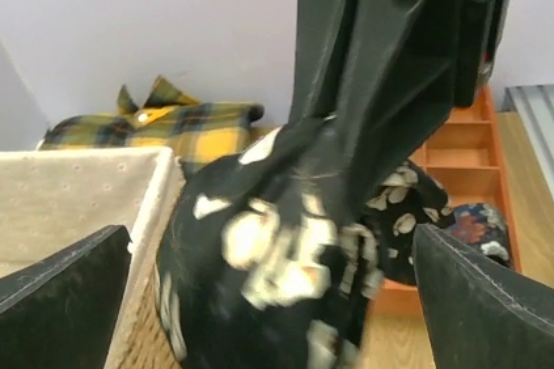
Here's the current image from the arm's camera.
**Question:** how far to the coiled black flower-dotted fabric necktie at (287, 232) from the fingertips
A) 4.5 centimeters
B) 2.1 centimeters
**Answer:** B)

